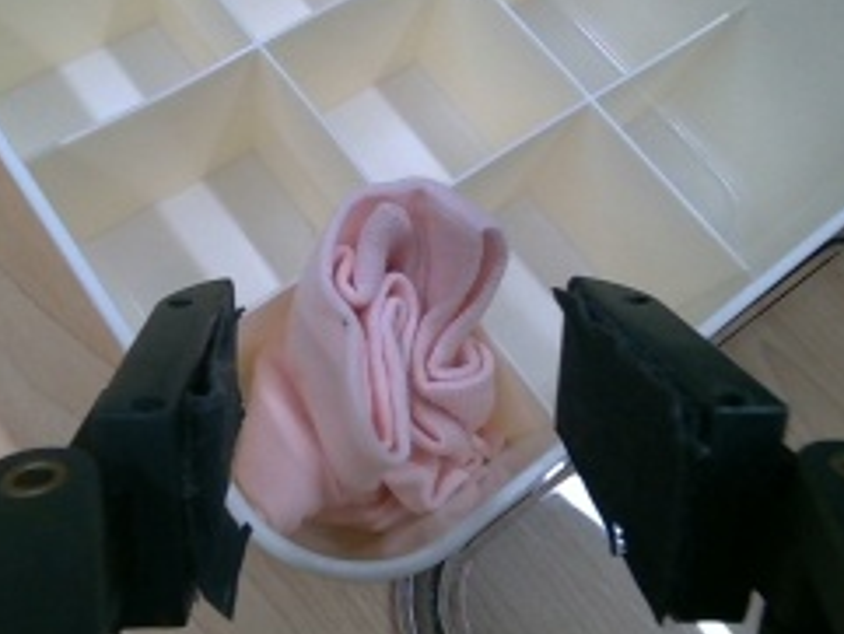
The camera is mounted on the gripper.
whats closer to the camera the pink cloth seen at (369, 443) or the tray seen at (607, 43)
Looking at the pink cloth seen at (369, 443) and the tray seen at (607, 43), the camera sits closer to the pink cloth.
the pink cloth seen at (369, 443), width
Give it in cm.
The width of the pink cloth seen at (369, 443) is 5.0 cm.
